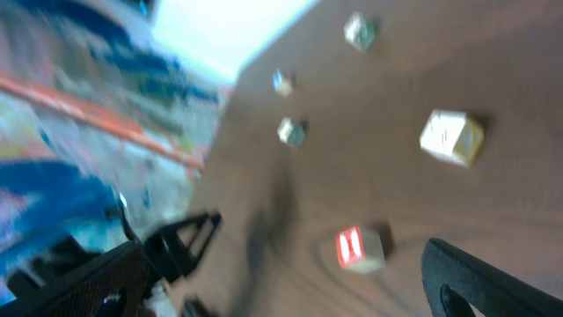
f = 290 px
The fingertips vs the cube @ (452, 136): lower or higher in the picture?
Lower
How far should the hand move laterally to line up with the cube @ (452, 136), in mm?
Right 133 mm
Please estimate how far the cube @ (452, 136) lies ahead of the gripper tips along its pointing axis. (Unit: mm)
About 134 mm
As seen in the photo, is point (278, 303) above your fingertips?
No
